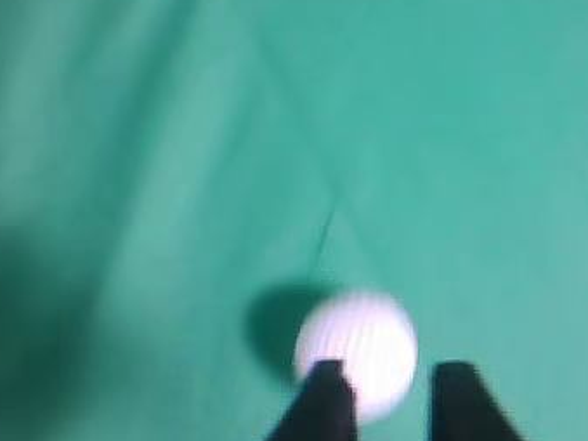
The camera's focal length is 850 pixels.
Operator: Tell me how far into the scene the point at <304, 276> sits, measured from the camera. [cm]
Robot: 34.2 cm.
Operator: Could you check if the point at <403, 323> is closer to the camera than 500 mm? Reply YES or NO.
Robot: YES.
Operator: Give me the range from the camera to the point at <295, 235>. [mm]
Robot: 351 mm.
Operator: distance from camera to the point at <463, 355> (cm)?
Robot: 31.5 cm.
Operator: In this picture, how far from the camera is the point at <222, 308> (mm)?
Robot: 346 mm.
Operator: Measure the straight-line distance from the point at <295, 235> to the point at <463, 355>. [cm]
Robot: 8.4 cm.
